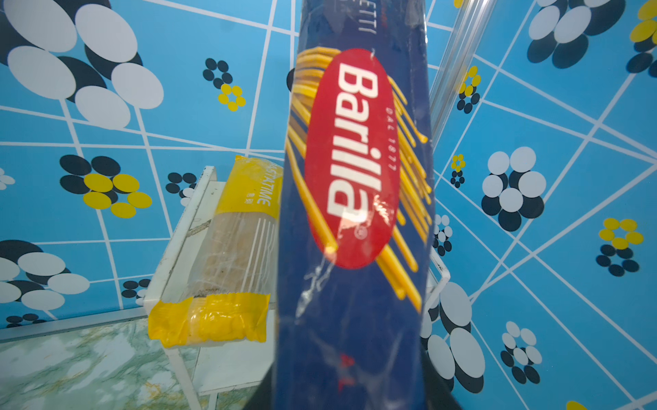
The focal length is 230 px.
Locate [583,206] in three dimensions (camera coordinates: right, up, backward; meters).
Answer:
(0.285, -0.009, -0.277)

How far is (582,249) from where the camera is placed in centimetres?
27.9

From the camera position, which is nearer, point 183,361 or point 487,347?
point 183,361

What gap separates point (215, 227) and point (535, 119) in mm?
429

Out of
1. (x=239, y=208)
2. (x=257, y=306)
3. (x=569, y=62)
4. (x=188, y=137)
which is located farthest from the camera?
(x=188, y=137)

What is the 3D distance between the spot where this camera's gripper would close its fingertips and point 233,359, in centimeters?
32.1

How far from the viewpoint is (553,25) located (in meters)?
0.299

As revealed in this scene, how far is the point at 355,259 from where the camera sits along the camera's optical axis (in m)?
0.063

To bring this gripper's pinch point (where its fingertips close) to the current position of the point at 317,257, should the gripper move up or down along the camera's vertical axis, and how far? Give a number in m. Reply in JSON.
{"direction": "up", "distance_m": 0.035}

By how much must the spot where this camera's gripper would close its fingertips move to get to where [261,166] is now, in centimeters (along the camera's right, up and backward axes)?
(-12.9, 9.8, -25.6)

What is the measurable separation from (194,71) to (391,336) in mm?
407

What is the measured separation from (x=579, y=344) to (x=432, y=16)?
19.21 inches

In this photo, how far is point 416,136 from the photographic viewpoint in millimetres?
85

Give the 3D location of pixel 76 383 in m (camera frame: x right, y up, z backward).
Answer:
(-0.459, -0.291, -0.390)

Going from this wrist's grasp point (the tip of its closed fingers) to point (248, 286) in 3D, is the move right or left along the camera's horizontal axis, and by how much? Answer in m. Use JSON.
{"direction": "left", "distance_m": 0.078}

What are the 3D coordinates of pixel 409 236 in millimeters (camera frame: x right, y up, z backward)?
(19, -11, -69)

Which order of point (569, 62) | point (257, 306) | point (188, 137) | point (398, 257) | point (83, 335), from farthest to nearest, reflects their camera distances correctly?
point (83, 335)
point (188, 137)
point (569, 62)
point (257, 306)
point (398, 257)

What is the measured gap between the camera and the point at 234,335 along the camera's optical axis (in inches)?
6.73

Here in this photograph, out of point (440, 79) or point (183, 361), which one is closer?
point (183, 361)

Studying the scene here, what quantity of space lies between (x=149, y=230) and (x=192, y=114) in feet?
0.789

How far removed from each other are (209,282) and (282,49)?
0.320 metres

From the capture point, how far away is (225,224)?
9.38 inches

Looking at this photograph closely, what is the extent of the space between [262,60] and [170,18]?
0.374 ft

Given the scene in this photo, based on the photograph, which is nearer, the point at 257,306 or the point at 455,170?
the point at 257,306

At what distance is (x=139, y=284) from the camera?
19.39 inches

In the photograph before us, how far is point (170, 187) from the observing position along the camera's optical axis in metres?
0.406

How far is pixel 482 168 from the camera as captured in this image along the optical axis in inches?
15.71
